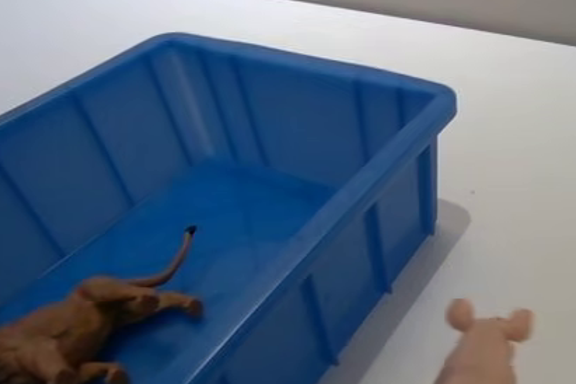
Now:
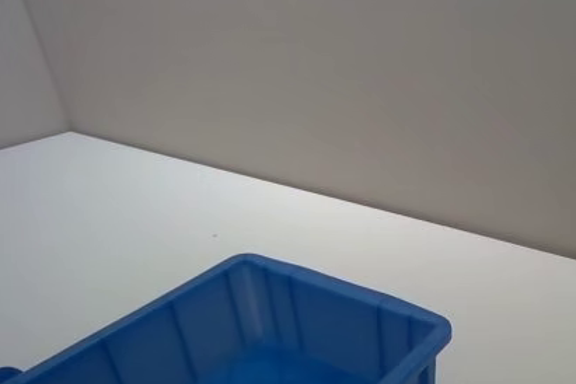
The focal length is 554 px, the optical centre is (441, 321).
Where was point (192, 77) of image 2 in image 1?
out of view
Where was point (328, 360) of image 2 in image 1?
[299, 173]
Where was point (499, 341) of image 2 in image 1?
[507, 141]
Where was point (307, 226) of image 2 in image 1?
[255, 30]
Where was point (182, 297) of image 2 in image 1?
[90, 88]
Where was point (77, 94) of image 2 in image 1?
out of view
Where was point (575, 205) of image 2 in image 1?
out of view
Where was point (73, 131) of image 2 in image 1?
out of view
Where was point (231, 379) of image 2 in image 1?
[179, 203]
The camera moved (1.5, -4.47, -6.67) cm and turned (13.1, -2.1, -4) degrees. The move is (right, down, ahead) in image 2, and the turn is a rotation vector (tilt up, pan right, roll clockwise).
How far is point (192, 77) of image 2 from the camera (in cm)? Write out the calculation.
Match in image 1: out of view, so can't triangulate
Depth by eye ~ 65.9 cm
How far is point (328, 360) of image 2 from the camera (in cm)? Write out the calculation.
Match in image 1: (299, 173)
Lens distortion: small
With the camera's turn undone = (299, 173) rotated by (-13.1, 2.1, 4) degrees = (331, 295)
Shift in y = 295 - 360 = -65 px
Pixels from centre = 295 - 321 = -26 px
Depth = (focal length * move down - pixels from centre * move ahead) / shift = (554 * (-4.47) - (-26) * (-6.67)) / (-65) = (-2476.38 - 173.42) / (-65) = -2649.8 / (-65) = 40.8 cm
